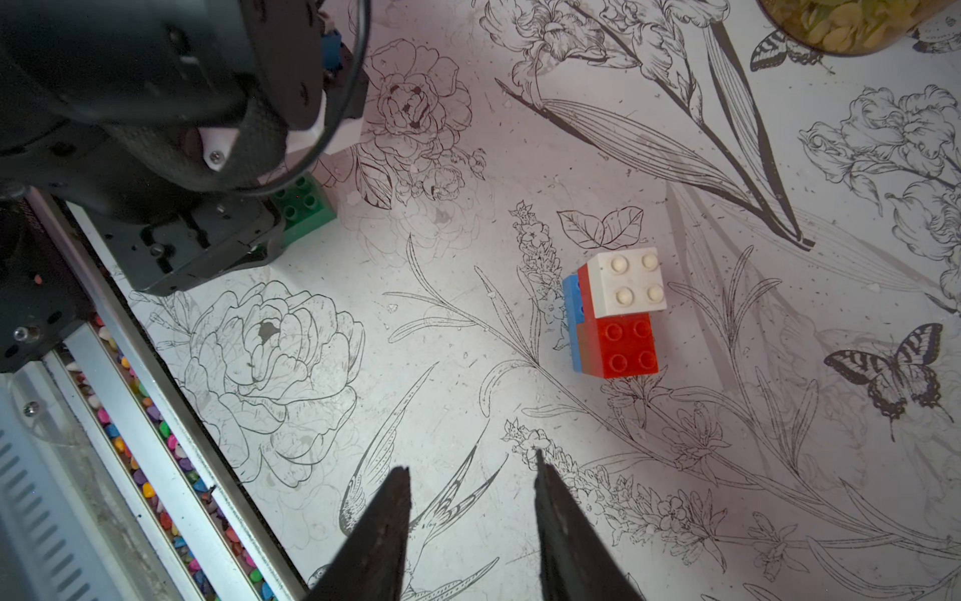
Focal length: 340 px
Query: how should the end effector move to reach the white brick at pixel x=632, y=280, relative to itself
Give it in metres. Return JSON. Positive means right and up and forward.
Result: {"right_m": 0.083, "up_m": 0.014, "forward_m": 0.100}
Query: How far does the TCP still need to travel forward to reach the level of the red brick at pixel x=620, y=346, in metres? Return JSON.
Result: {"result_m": 0.097}
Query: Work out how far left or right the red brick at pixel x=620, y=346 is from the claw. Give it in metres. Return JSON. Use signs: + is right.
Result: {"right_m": 0.083}
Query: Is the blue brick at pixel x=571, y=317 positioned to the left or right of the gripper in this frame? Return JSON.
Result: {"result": "right"}
